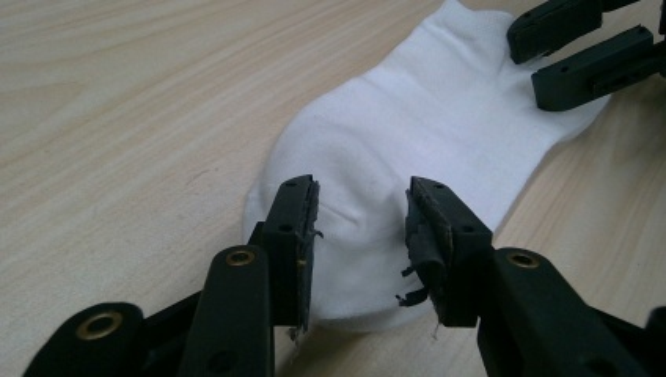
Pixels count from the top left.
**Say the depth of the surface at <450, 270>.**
approx. 6.6 centimetres

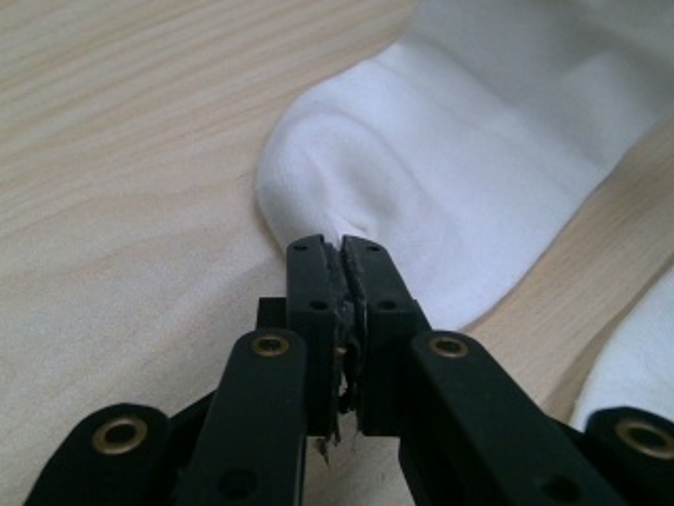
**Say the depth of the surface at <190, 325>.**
approx. 10.6 centimetres

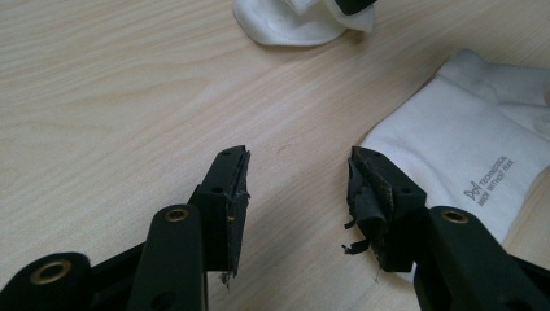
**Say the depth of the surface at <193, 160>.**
approx. 13.4 centimetres

